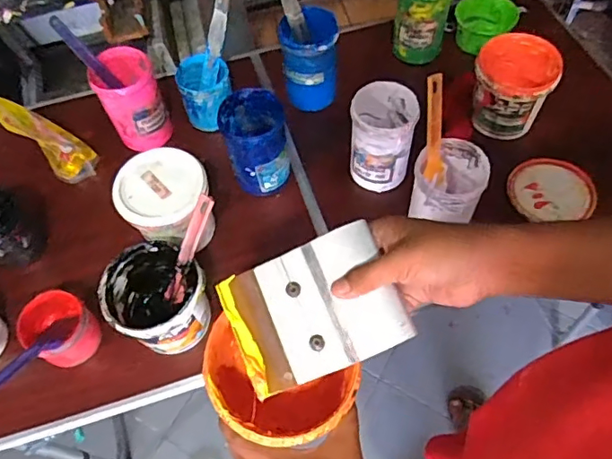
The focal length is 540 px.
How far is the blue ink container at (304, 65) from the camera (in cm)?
91.4
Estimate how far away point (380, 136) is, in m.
0.784
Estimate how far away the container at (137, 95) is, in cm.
89.3
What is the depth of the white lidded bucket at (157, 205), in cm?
79.8
